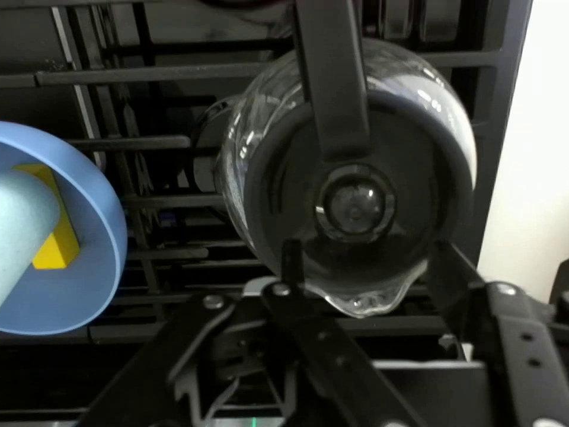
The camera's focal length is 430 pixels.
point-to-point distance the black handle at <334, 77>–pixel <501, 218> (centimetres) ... 30.8
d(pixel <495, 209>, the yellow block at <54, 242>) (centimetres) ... 39.0
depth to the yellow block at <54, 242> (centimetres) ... 34.9
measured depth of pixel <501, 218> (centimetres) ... 41.7
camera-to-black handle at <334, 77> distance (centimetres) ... 18.2
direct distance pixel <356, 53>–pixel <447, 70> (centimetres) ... 18.1
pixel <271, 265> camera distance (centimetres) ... 22.1
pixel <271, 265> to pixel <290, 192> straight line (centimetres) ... 4.0
